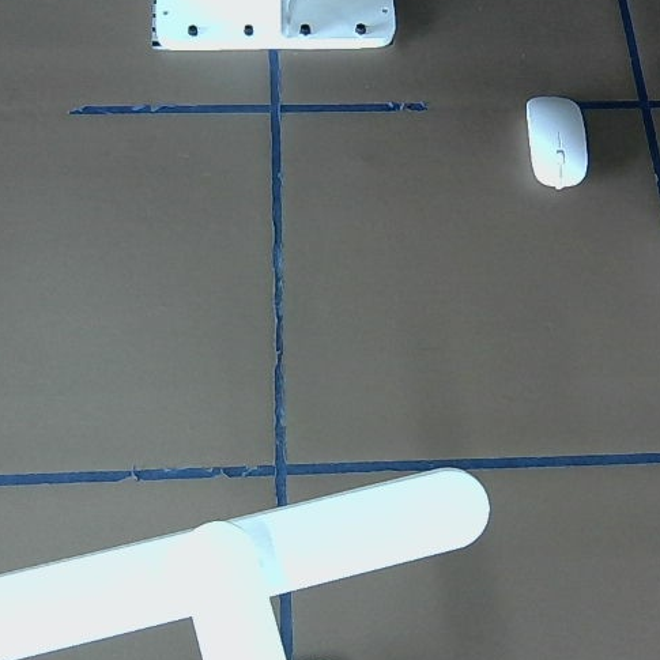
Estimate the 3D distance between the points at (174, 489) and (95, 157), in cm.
36.6
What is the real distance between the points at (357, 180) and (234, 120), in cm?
14.7
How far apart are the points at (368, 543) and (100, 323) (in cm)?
49.8
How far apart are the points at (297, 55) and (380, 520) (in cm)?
69.2
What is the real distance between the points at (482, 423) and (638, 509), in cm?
15.7
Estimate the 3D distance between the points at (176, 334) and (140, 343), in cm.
3.4
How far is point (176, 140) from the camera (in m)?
0.975
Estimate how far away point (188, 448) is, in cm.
84.0
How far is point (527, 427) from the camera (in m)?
0.859
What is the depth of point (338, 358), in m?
0.883
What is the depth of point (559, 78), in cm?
102.9
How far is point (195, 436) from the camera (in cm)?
84.5
